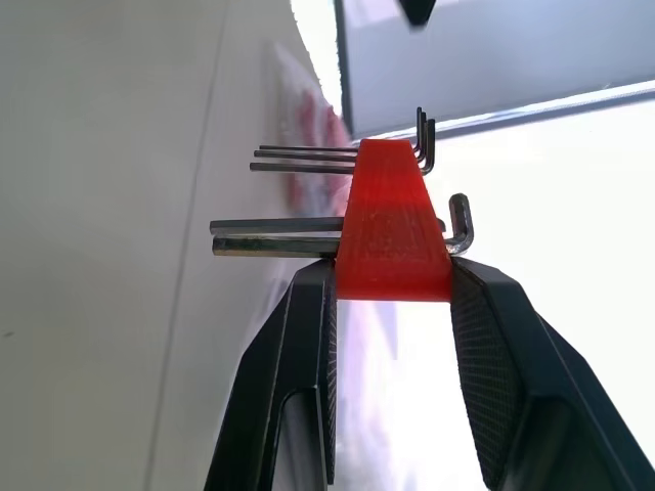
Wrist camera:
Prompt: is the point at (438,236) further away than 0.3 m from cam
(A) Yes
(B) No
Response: B

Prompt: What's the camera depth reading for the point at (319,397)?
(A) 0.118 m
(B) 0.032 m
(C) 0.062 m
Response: C

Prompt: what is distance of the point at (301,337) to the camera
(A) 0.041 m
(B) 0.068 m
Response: B

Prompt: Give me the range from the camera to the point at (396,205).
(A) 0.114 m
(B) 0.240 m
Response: A

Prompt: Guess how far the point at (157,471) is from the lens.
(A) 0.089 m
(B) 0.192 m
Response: B

